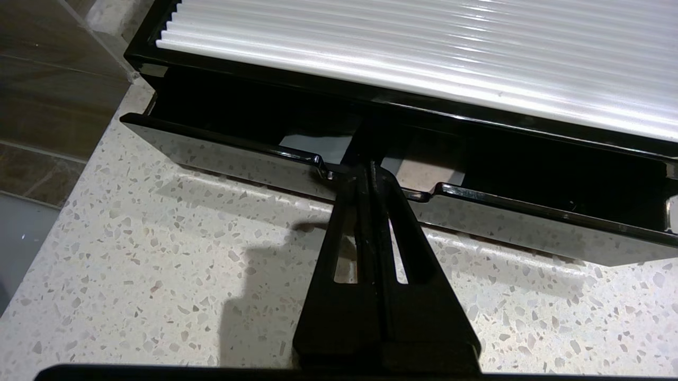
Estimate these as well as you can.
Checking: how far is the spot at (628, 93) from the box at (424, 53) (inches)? 2.8
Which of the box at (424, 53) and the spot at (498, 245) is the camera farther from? spot at (498, 245)
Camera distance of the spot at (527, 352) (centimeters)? 15.3
